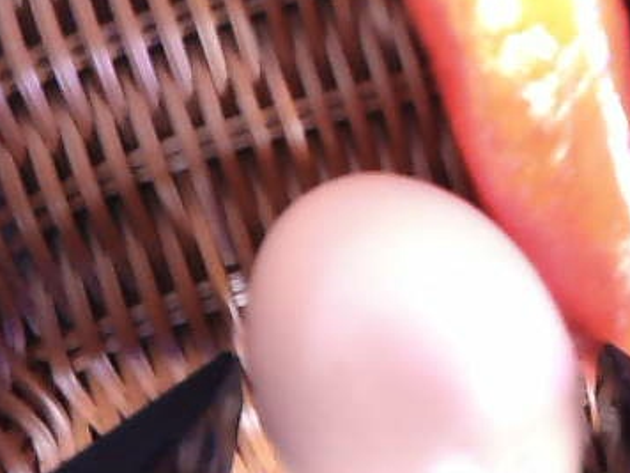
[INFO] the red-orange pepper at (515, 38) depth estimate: 4 inches
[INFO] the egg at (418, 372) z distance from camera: 4 inches
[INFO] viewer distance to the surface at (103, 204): 5 inches
